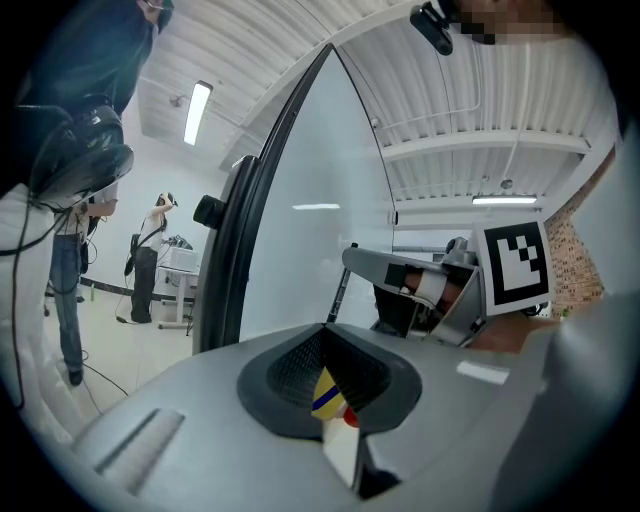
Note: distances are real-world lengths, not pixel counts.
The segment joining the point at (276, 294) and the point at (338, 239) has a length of 17.8cm.
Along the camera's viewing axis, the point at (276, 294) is 17.3cm out.
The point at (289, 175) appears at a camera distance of 17.7cm.
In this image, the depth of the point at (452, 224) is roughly 254.3cm.
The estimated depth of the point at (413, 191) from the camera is 263.5cm.
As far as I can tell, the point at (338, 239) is 30.7cm from the camera.
